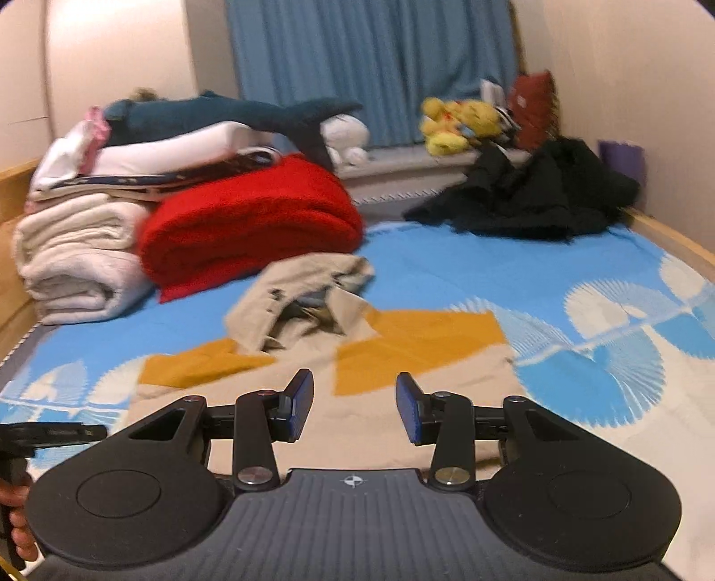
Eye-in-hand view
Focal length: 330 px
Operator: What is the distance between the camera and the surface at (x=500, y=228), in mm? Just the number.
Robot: 804
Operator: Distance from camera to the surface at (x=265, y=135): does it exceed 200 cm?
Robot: no
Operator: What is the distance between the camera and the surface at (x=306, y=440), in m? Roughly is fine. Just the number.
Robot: 0.35
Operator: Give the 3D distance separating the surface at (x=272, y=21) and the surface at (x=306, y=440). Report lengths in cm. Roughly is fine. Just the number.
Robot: 206
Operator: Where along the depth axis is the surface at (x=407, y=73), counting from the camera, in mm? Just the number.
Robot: 1590
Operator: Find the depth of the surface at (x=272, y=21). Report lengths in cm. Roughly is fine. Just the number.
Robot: 137
